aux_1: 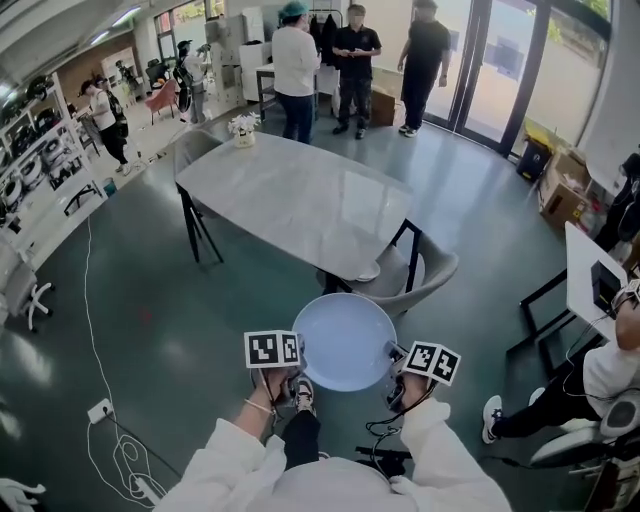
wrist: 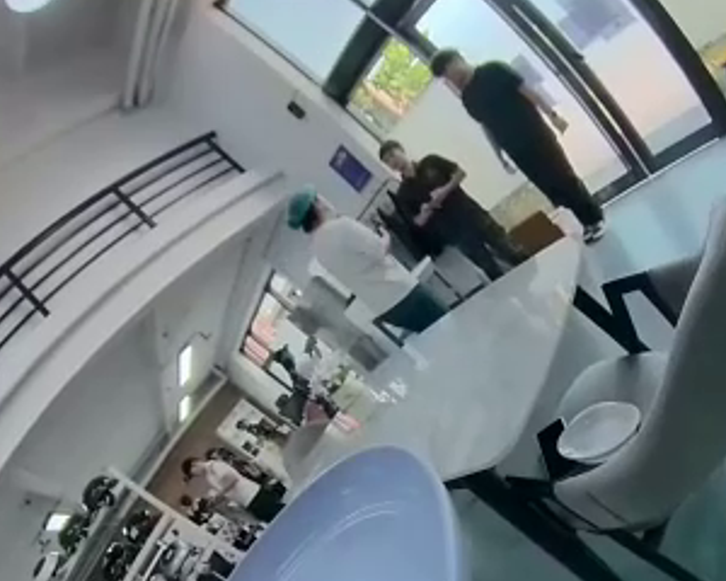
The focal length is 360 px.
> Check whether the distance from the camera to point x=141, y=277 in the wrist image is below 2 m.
No.
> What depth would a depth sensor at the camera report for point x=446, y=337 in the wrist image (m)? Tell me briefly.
Estimated at 0.96 m.
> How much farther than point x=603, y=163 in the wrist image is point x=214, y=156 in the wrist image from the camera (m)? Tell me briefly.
Approximately 1.66 m.
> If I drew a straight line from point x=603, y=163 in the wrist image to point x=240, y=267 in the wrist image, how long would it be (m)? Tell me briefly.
It's about 4.77 m.
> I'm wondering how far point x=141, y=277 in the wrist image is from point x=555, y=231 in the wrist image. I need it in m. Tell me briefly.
roughly 3.43 m
